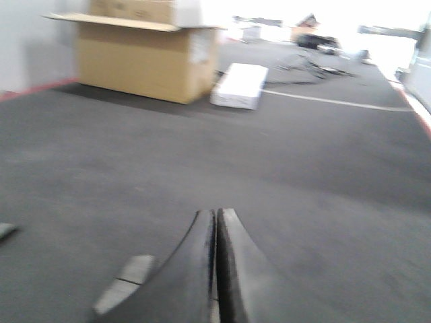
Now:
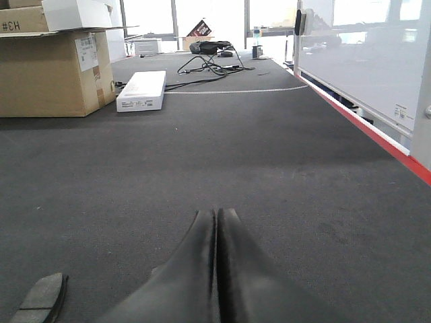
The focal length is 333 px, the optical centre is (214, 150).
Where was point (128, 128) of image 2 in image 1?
[220, 125]
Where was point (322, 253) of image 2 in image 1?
[378, 304]
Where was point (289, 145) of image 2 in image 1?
[375, 178]
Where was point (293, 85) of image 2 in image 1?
[395, 105]
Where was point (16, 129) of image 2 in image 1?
[129, 106]
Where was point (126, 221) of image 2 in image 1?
hidden
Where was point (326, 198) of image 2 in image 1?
[398, 247]
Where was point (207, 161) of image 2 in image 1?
[286, 176]
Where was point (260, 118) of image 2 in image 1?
[351, 138]
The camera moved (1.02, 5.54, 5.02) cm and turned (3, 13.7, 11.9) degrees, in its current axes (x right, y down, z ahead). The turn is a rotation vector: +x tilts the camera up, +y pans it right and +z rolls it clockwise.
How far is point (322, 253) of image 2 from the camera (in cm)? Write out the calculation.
Same point in image 1: (378, 304)
Lens distortion: small
Corrected for the turn = (378, 304) rotated by (-3, -13.7, -11.9) degrees = (318, 283)
Disparity in y = 283 - 253 = 30 px
Pixels from centre = 283 - 150 = 133 px
Depth = (focal length * move down - pixels from centre * move ahead) / disparity = (333 * 5.54 - 133 * 5.02) / 30 = (1844.82 - 667.66) / 30 = 1177.16 / 30 = 39.2 cm
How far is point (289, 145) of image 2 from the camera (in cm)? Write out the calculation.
Same point in image 1: (375, 178)
Lens distortion: small
Corrected for the turn = (375, 178) rotated by (-3, -13.7, -11.9) degrees = (290, 169)
Disparity in y = 169 - 145 = 24 px
Pixels from centre = 169 - 150 = 19 px
Depth = (focal length * move down - pixels from centre * move ahead) / disparity = (333 * 5.54 - 19 * 5.02) / 24 = (1844.82 - 95.38) / 24 = 1749.44 / 24 = 72.9 cm
